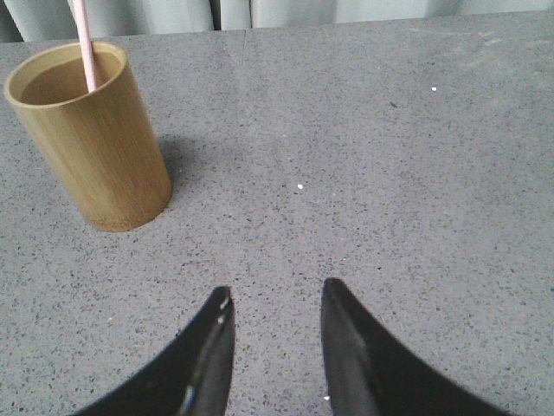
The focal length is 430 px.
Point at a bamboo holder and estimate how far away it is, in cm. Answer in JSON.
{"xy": [95, 136], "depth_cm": 28.4}
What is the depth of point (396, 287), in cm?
30.9
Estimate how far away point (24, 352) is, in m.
0.29
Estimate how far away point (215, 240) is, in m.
0.35
